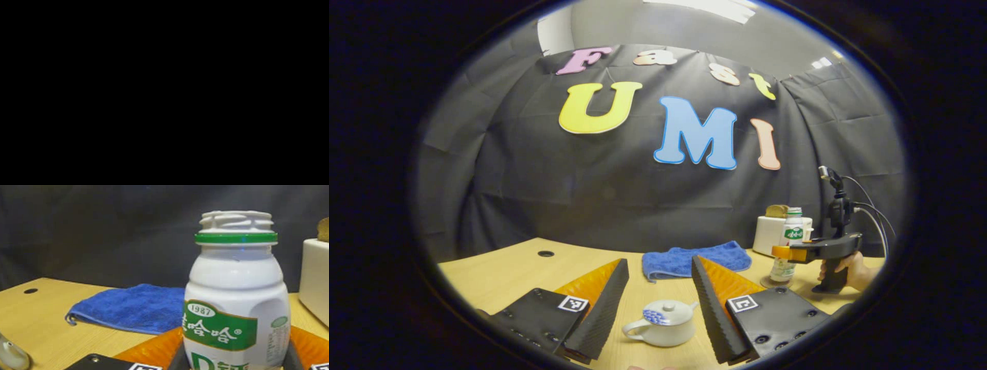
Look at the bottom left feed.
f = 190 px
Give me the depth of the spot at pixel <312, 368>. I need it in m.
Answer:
about 0.056 m
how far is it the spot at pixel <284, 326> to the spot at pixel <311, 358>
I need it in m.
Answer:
about 0.029 m
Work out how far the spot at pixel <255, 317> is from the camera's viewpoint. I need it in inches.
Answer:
about 2.9 in
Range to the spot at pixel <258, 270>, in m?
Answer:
about 0.076 m
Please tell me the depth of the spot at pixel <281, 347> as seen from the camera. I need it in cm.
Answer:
about 8.4 cm
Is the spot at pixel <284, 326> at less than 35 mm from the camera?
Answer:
no
